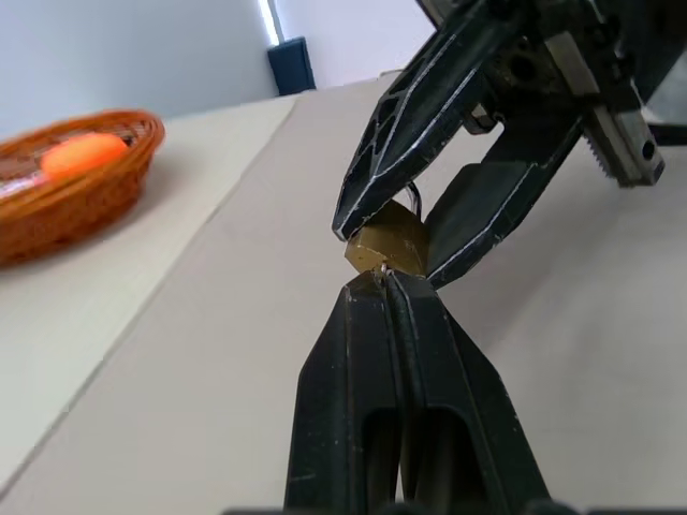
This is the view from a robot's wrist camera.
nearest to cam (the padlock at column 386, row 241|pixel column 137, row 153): padlock at column 386, row 241
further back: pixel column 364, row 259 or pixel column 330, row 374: pixel column 364, row 259
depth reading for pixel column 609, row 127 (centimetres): 11.8
